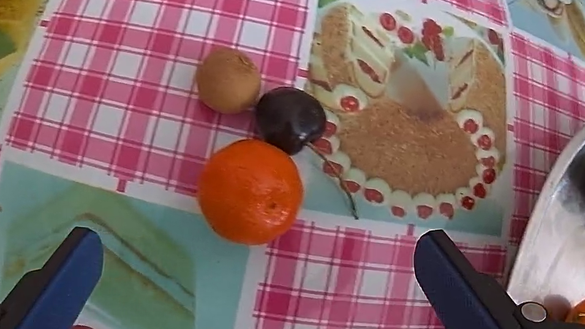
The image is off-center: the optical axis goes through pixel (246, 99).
<question>If the camera's axes are x forward, y left, z up, what are the coordinates of the kiwi relative to the camera, in centimeters?</question>
<answer>13.6, 1.0, 1.5</answer>
<question>Give the position of the dark plum in the camera frame (x forward, y left, z up), in centimeters.</question>
<answer>13.6, -1.3, 0.0</answer>
